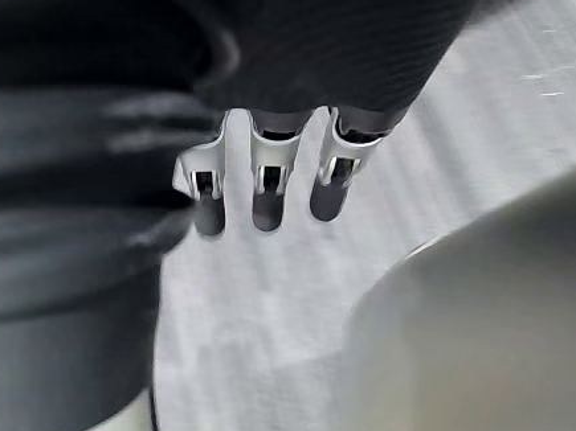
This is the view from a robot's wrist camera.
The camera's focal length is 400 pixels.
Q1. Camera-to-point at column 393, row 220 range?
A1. 61.1 cm

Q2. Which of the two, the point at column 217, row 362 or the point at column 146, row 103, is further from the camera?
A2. The point at column 217, row 362

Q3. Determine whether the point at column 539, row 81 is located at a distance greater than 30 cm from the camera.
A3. Yes

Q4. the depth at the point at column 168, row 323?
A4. 64.8 cm

